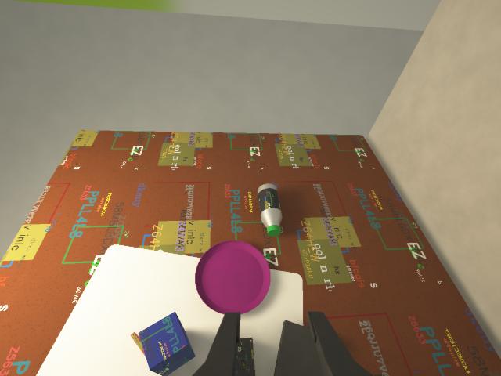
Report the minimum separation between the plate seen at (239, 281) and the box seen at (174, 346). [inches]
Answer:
2.0 inches
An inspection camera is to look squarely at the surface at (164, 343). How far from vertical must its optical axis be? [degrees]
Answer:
0 deg
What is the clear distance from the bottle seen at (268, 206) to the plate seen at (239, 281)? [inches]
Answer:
1.7 inches
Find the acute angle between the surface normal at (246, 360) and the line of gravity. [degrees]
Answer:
0 deg
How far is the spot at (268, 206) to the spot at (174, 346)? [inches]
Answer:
13.3 inches
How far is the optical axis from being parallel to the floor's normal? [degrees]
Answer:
41 deg
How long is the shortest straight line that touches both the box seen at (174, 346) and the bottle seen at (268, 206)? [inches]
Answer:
9.8 inches
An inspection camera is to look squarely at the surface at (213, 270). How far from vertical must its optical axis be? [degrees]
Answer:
0 deg
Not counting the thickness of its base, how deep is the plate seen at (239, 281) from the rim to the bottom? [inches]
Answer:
0.4 inches
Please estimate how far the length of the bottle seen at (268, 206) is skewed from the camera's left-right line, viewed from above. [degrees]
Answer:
86 deg
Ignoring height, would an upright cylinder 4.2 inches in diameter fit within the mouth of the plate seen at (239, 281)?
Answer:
yes
